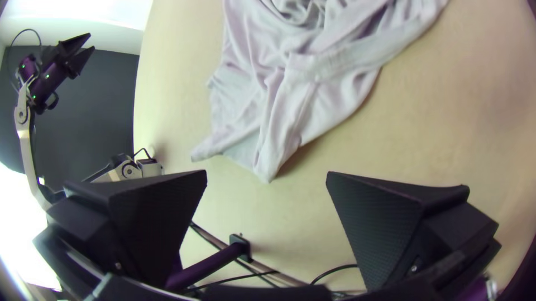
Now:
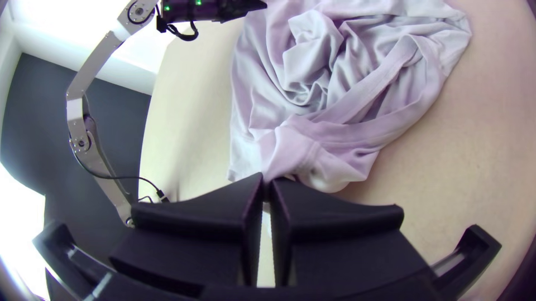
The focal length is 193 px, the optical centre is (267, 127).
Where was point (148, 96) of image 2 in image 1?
[136, 56]
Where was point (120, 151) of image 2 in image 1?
[111, 116]
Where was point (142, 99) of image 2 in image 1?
[130, 60]
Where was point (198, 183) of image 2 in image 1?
[192, 123]
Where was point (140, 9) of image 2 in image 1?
out of view
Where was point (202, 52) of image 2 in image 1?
out of view
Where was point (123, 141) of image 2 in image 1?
[113, 105]
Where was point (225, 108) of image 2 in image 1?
[218, 44]
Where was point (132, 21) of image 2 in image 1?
out of view
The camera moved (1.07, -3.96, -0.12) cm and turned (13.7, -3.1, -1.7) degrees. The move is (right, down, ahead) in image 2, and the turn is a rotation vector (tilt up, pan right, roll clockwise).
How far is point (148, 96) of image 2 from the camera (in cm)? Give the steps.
Same point in image 1: (136, 56)
Lens distortion: too large to triangulate
Depth: about 152.6 cm
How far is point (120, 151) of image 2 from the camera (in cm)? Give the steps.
Same point in image 1: (111, 116)
Lens distortion: too large to triangulate
Depth: about 129.1 cm
